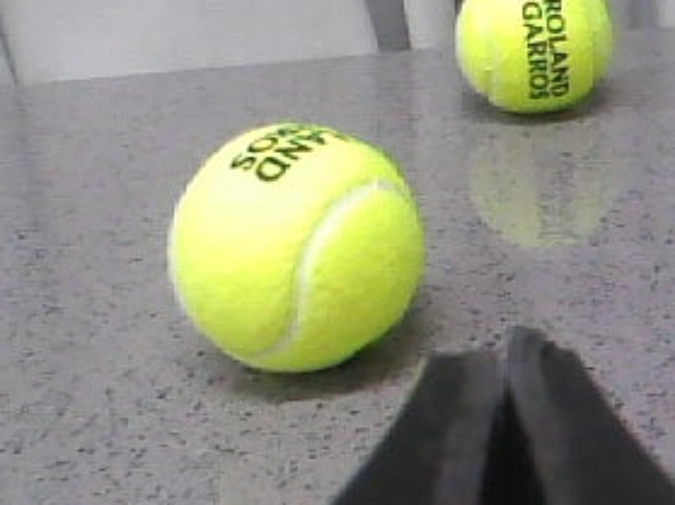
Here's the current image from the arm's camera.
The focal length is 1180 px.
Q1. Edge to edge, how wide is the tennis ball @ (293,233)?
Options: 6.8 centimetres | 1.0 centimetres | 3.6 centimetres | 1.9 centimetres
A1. 6.8 centimetres

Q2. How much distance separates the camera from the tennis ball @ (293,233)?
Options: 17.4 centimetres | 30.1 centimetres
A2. 30.1 centimetres

